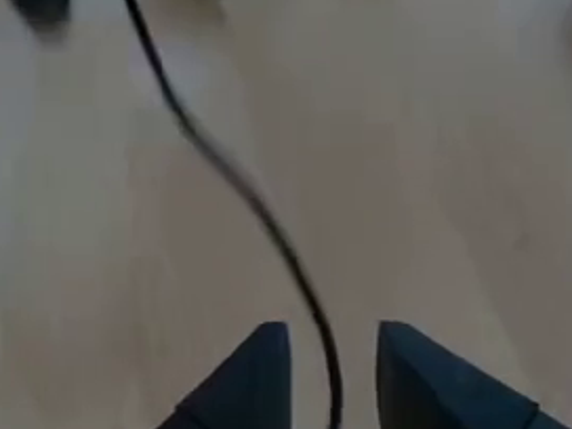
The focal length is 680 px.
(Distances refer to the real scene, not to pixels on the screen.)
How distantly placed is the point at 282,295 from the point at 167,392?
3.8 cm

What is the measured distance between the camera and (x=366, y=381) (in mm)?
156

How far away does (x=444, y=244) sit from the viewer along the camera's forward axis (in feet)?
0.58

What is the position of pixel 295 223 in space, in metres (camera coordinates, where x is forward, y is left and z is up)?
(0.193, -0.003, -0.003)

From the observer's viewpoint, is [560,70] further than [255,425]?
Yes

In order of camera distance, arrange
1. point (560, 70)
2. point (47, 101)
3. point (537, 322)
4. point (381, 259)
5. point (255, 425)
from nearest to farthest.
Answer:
point (255, 425) → point (537, 322) → point (381, 259) → point (560, 70) → point (47, 101)

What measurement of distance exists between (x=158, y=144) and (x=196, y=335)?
8.0 centimetres

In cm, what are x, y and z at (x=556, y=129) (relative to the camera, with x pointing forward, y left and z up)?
(19.2, -7.5, 2.3)

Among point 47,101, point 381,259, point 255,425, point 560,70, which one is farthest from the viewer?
point 47,101

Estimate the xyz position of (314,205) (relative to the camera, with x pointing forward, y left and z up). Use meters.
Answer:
(0.196, -0.008, 0.003)

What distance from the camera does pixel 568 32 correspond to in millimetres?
216

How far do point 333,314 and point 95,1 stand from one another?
0.21 meters

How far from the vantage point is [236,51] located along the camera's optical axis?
0.25 metres

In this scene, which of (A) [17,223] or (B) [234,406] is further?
(A) [17,223]

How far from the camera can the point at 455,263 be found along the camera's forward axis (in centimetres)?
17.1

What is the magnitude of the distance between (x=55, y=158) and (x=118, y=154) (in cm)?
2.5

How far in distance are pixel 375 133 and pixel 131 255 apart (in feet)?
0.27

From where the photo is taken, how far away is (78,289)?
0.20 meters

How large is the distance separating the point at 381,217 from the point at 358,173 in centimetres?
1.9

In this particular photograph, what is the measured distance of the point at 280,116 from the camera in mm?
224

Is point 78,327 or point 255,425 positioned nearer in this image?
point 255,425

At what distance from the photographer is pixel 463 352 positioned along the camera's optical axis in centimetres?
15.5

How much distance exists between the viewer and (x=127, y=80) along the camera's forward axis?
0.852ft
